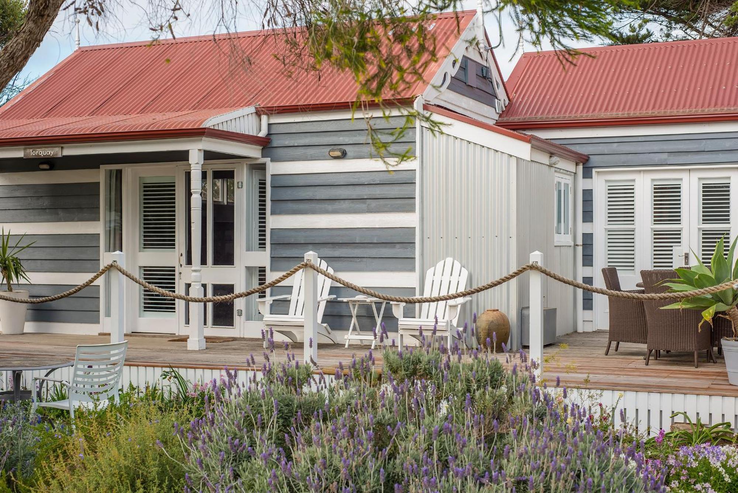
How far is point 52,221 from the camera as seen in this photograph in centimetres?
1096

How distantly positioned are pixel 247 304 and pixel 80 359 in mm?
4142

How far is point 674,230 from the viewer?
10773 millimetres

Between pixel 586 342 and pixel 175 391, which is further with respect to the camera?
pixel 586 342

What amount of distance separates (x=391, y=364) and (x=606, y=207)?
25.1ft

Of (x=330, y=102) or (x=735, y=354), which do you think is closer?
(x=735, y=354)

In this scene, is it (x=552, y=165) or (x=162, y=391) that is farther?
(x=552, y=165)

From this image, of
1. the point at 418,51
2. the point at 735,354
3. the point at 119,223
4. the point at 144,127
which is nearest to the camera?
the point at 418,51

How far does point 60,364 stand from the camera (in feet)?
20.5

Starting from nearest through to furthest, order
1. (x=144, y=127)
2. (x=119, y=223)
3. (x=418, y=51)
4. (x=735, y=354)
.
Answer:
1. (x=418, y=51)
2. (x=735, y=354)
3. (x=144, y=127)
4. (x=119, y=223)

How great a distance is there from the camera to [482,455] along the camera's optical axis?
297 centimetres

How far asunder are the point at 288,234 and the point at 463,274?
2115 millimetres

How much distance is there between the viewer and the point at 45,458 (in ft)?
15.5

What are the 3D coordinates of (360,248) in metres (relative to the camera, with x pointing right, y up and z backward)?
(-0.09, -0.02, -9.52)

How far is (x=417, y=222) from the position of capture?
921cm

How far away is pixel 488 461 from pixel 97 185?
28.4 feet

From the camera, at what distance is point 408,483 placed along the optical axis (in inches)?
124

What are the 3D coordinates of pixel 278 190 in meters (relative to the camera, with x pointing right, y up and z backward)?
(-1.02, 0.63, -9.81)

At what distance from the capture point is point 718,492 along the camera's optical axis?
14.6 ft

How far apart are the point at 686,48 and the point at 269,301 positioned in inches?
279

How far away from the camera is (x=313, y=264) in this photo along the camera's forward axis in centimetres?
699

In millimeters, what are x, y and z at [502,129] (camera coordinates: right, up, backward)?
(1351, 1188, -8781)

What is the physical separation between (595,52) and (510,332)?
225 inches
